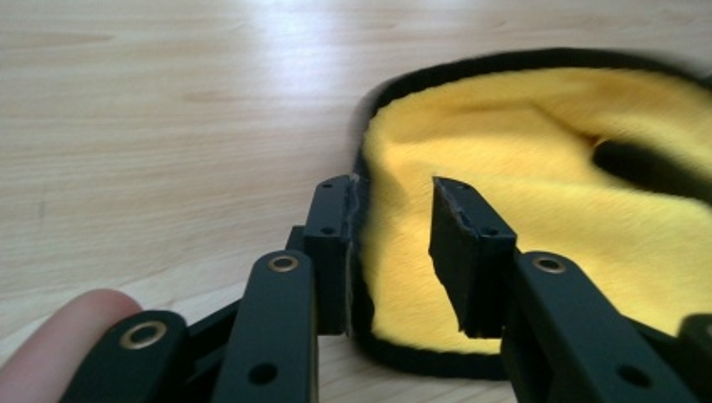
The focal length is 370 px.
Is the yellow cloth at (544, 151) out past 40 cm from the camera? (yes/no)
No.
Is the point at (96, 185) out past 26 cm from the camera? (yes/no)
No.
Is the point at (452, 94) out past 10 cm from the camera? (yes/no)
Yes.
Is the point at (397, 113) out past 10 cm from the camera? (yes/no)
Yes.
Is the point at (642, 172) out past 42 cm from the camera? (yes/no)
No.
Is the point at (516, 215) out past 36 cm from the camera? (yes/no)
No.
